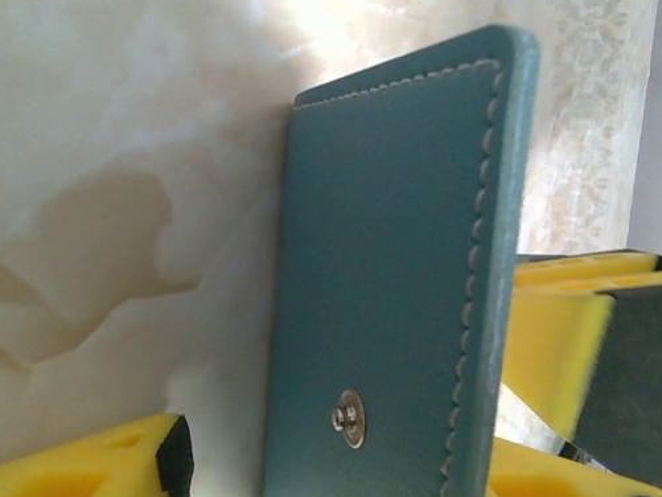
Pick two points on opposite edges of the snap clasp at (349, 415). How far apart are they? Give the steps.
Real size ≈ 1.0 cm
Edges: (349, 390), (349, 446)
Size in the image = 446 - 390 = 56 px
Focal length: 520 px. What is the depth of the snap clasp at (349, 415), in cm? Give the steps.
Distance = focal length × real size / size in the image = 520 × 1.0 / 56 = 9.3 cm
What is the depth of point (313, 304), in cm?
10.6
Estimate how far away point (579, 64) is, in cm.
30.1
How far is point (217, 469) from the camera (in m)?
0.117
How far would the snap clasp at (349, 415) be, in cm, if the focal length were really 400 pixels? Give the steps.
Distance = focal length × real size / size in the image = 400 × 1.0 / 56 = 7.1 cm
